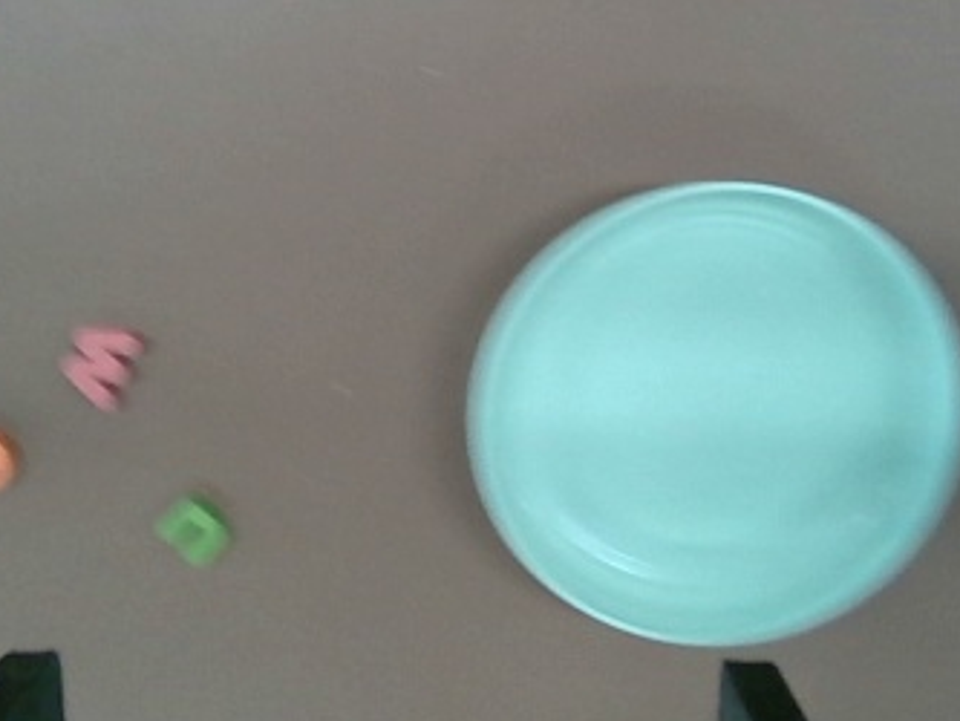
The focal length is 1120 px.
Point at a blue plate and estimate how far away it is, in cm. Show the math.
Pixel: (719, 402)
Edges: (686, 640), (751, 186)
Size in the image = sqrt((751 - 686)^2 + (640 - 186)^2) = 459 px
True size ≈ 19.8 cm
Depth = focal length * true size / size in the image = 1120 * 19.8 / 459 = 48.3 cm
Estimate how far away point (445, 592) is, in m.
0.499
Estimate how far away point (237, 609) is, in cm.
50.4
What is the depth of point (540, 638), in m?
0.503
